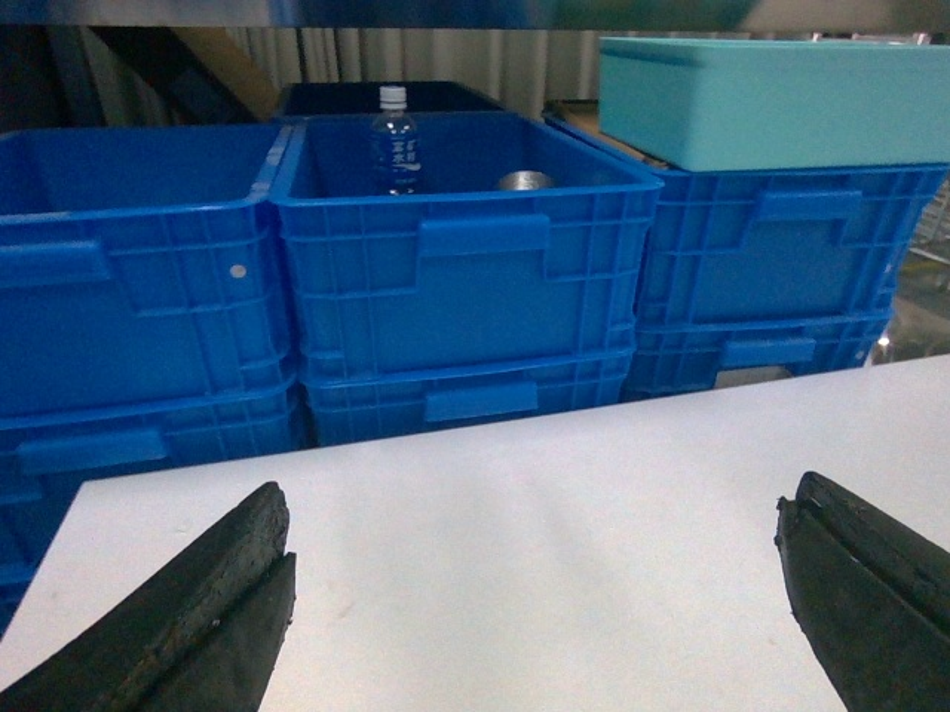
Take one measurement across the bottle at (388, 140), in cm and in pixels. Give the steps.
Actual size ~ 5.5 cm
Endpoints: (373, 142), (417, 138)
Apparent size = sqrt((417 - 373)**2 + (142 - 138)**2) = 44 px
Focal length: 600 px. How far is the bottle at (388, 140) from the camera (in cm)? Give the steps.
Distance = focal length * actual size / apparent size = 600 * 5.5 / 44 = 75.0 cm
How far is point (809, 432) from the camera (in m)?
0.55
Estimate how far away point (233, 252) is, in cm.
44.0
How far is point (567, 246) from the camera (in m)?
0.51
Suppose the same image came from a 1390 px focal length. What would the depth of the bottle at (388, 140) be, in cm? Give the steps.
Distance = focal length * actual size / apparent size = 1390 * 5.5 / 44 = 173.8 cm
